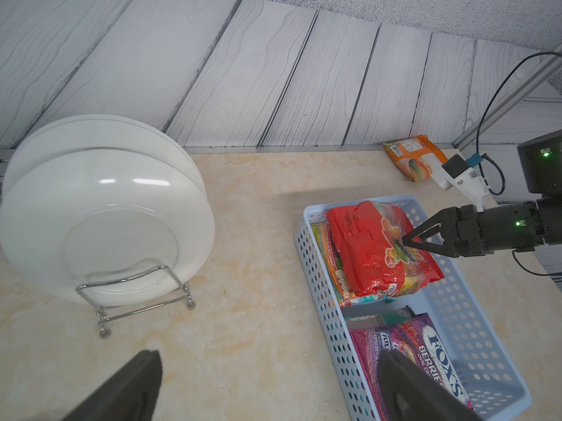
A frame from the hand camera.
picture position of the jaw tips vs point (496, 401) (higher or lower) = higher
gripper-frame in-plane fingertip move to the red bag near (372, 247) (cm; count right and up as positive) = (16.0, -9.7)
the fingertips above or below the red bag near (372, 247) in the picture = below
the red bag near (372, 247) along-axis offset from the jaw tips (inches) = 9.0
